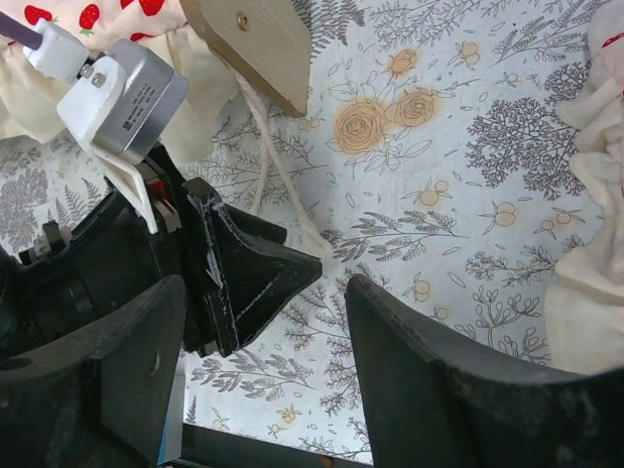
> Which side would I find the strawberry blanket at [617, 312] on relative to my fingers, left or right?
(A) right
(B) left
(A)
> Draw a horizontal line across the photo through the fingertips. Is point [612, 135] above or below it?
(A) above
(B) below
(A)
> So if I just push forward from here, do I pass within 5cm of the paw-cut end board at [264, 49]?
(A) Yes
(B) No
(A)
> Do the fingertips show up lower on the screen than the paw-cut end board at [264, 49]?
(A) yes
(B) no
(A)
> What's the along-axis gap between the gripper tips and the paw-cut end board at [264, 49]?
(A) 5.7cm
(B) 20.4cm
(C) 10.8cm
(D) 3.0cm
(B)
